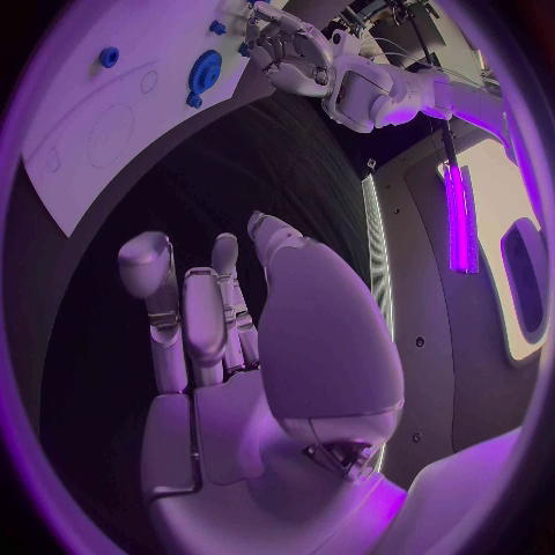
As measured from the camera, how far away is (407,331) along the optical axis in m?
1.017

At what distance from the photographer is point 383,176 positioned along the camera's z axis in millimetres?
2070

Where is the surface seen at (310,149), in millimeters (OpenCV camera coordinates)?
(363, -985, 1292)

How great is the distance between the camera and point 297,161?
1.080 meters

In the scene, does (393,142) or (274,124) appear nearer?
(274,124)

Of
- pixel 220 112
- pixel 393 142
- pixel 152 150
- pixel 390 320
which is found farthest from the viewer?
pixel 393 142

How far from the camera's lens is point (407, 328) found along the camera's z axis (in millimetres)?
1023

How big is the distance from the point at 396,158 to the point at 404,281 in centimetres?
197.7

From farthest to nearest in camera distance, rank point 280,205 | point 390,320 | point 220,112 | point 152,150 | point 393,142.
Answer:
point 393,142, point 390,320, point 280,205, point 220,112, point 152,150

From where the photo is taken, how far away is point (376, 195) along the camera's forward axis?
2.056 meters

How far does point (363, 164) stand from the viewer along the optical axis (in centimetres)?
235.8

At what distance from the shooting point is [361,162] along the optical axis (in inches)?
92.37

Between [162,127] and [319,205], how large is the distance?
1131 millimetres

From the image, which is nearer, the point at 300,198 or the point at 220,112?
the point at 220,112

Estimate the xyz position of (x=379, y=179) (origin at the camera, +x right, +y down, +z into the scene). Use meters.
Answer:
(1.840, -1.344, 2.118)

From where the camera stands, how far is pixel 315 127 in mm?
1593

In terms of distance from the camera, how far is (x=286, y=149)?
40.01 inches

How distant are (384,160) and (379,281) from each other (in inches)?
82.42

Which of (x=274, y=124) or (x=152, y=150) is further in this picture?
(x=274, y=124)

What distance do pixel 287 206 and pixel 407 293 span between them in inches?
50.90

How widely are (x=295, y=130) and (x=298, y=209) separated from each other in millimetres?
822

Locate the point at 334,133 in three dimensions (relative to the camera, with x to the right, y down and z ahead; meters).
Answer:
(1.075, -2.001, 2.153)

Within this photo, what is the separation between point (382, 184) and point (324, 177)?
1.556 m
